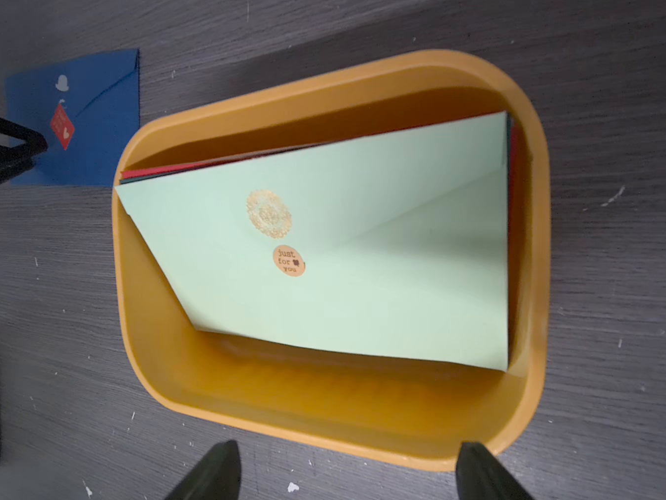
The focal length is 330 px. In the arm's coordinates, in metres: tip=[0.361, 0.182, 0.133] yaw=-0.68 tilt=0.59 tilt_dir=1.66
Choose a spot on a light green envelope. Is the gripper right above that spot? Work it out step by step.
Light green envelope: at (359, 288)
Where the gripper would land: (431, 364)
Gap right in the picture ~ -0.035 m
Gap up in the picture ~ 0.036 m
Picture right, in the arm's axes = (cos(yaw), sin(yaw)) = (cos(-0.68), sin(-0.68)) = (0.778, -0.629)
Picture up, in the arm's axes = (-sin(yaw), cos(yaw)) = (0.629, 0.778)
Move = gap right * picture right + gap up * picture up = -0.035 * (0.778, -0.629) + 0.036 * (0.629, 0.778) = (-0.005, 0.050) m
Target = tip + move = (0.361, 0.182) + (-0.005, 0.050) = (0.356, 0.232) m
Length of the move = sqrt((-0.005)**2 + 0.050**2) = 0.050 m
Lined up (within 0.02 m)? 0.050 >= 0.02, so no
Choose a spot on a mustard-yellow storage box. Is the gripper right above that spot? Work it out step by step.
Mustard-yellow storage box: at (334, 395)
Where the gripper would land: (431, 364)
Gap right in the picture ~ -0.055 m
Gap up in the picture ~ -0.024 m
Picture right, in the arm's axes = (cos(yaw), sin(yaw)) = (cos(-0.68), sin(-0.68)) = (0.778, -0.629)
Picture up, in the arm's axes = (-sin(yaw), cos(yaw)) = (0.629, 0.778)
Move = gap right * picture right + gap up * picture up = -0.055 * (0.778, -0.629) + (-0.024) * (0.629, 0.778) = (-0.058, 0.016) m
Target = tip + move = (0.361, 0.182) + (-0.058, 0.016) = (0.303, 0.198) m
Length of the move = sqrt((-0.058)**2 + 0.016**2) = 0.060 m
Lined up (within 0.02 m)? 0.060 >= 0.02, so no
